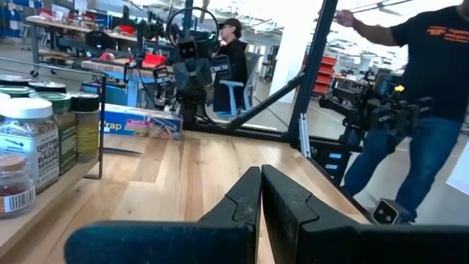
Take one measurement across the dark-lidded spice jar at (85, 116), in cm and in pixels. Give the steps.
Actual size ~ 10.8 cm
Endpoints: (83, 92), (90, 160)
Size in the image = sqrt((90 - 83)**2 + (160 - 92)**2) = 68 px
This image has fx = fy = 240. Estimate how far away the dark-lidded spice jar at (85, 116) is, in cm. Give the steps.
Depth = focal length * actual size / size in the image = 240 * 10.8 / 68 = 38.1 cm
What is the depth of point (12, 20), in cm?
330.9
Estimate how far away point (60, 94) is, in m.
0.325
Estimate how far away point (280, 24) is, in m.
3.772
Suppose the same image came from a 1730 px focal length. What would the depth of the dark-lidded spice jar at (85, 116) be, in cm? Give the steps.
Depth = focal length * actual size / size in the image = 1730 * 10.8 / 68 = 274.8 cm
